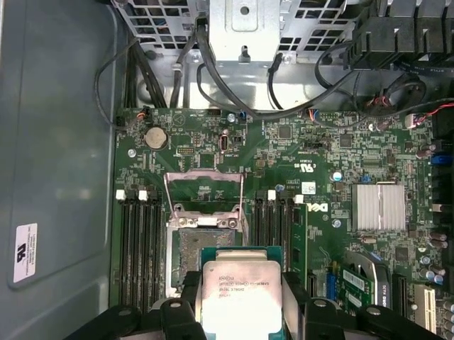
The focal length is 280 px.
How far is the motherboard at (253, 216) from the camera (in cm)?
26.2
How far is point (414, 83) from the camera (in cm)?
25.1
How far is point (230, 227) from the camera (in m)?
0.258
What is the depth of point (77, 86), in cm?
20.4
